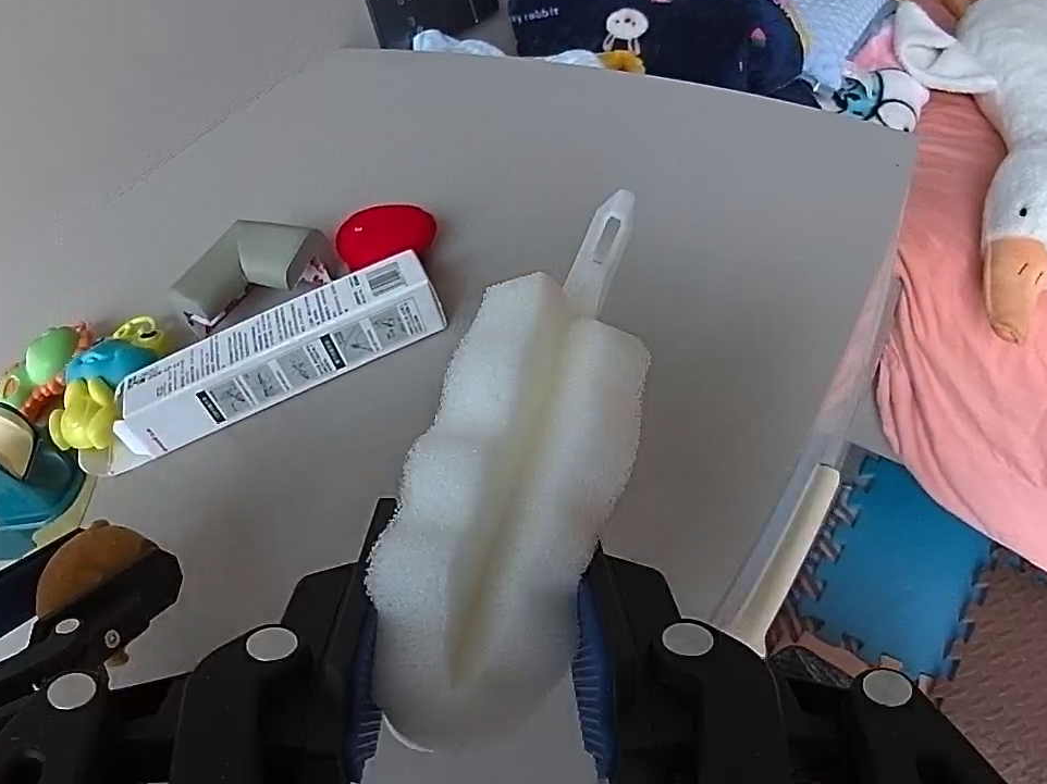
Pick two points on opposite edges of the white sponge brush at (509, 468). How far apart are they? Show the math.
Physical size ≈ 3.7 cm
Endpoints: (417, 440), (619, 501)
Apparent size = √((619 - 417)² + (501 - 440)²) = 211 px
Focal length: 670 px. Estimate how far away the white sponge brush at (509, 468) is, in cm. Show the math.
Depth = focal length · physical size / apparent size = 670 · 3.7 / 211 = 11.7 cm
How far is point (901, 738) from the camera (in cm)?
5.5
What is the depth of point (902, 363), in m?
0.69
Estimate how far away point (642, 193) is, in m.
0.31
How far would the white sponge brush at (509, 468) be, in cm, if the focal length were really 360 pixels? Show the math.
Depth = focal length · physical size / apparent size = 360 · 3.7 / 211 = 6.3 cm
